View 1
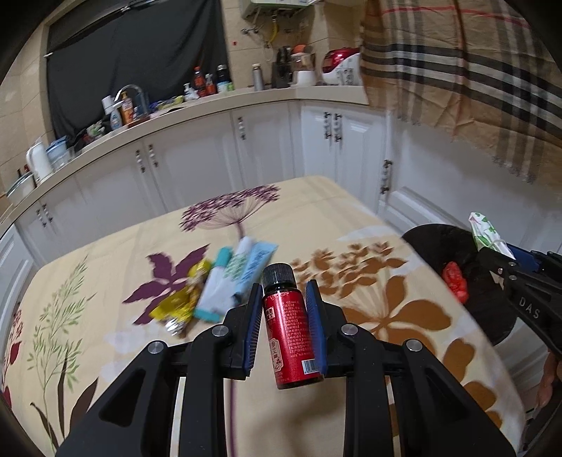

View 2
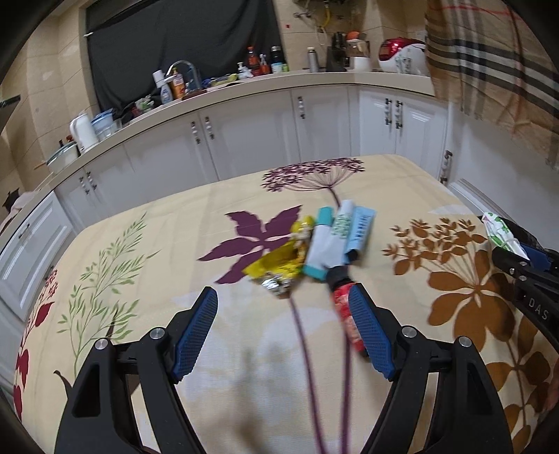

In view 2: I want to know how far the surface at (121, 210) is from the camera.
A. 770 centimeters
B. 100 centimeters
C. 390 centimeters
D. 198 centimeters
B
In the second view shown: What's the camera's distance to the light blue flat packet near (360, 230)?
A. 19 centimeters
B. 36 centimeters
A
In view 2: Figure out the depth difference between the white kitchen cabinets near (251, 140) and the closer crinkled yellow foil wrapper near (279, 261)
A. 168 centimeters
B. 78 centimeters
B
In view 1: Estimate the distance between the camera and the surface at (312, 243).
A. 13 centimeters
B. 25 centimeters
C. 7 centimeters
B
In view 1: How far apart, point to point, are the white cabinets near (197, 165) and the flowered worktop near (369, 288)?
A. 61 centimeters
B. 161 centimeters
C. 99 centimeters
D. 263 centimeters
C
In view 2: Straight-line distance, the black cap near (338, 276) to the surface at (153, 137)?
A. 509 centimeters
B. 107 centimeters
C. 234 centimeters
B
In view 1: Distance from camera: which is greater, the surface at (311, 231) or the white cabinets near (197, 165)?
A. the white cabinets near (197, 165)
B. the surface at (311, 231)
A
